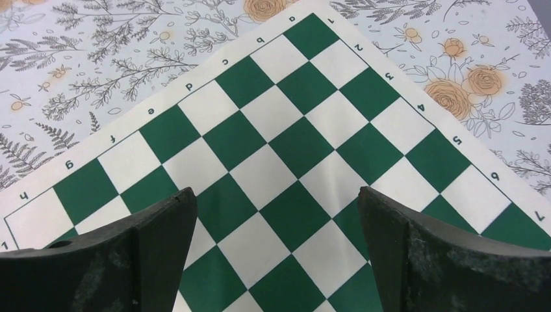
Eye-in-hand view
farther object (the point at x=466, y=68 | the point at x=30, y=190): point at x=466, y=68
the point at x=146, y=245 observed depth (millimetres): 94
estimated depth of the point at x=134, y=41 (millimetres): 251
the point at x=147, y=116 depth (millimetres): 228
